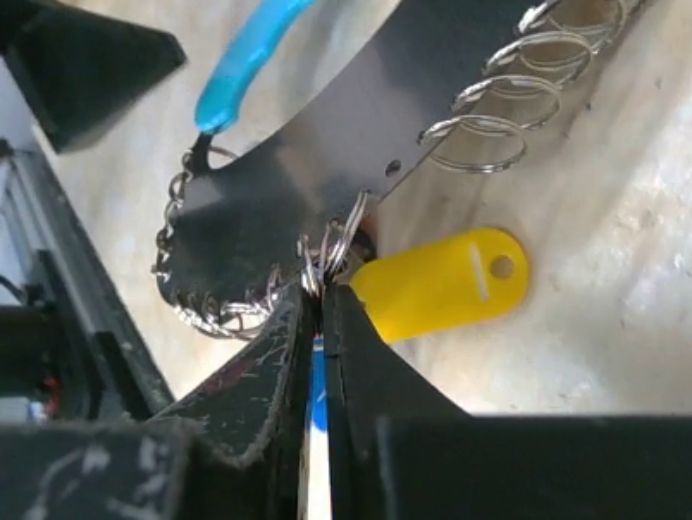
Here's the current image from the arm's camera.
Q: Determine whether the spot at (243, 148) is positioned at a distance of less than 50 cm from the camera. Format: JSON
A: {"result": true}
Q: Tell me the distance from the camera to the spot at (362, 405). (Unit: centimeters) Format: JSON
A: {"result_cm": 8.3}
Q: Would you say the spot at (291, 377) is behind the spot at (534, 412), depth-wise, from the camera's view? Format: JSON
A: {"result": false}
